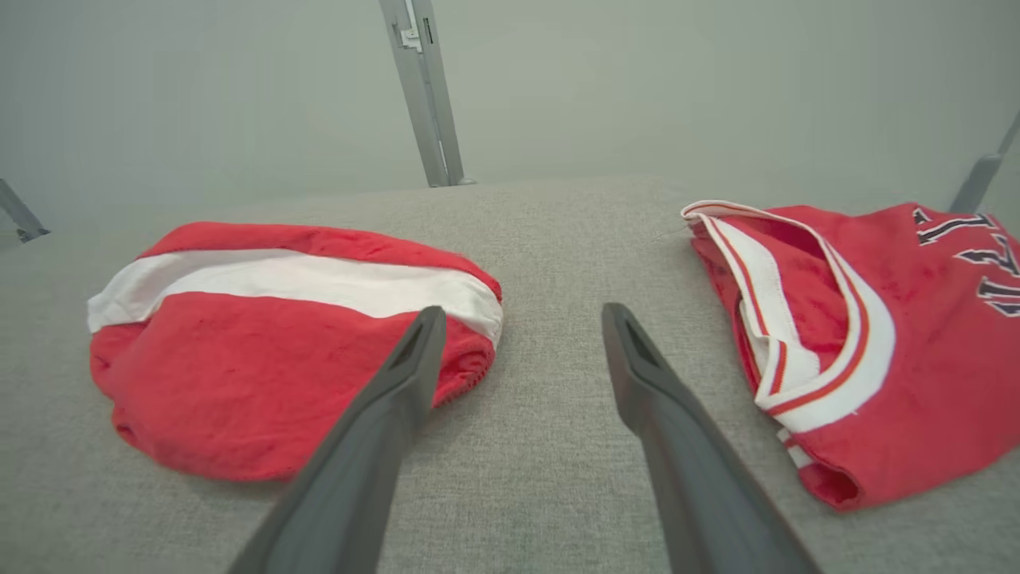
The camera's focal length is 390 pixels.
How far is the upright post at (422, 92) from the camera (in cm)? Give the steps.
Actual size ≈ 7.3 cm
Endpoints: (404, 97), (446, 87)
Size in the image = √((446 − 404)² + (97 − 87)²) = 43 px
Distance from the camera = focal length × actual size / size in the image = 390 × 7.3 / 43 = 66.2 cm
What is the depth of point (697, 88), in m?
0.623
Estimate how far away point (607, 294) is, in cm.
24.3
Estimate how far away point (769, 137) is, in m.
0.655
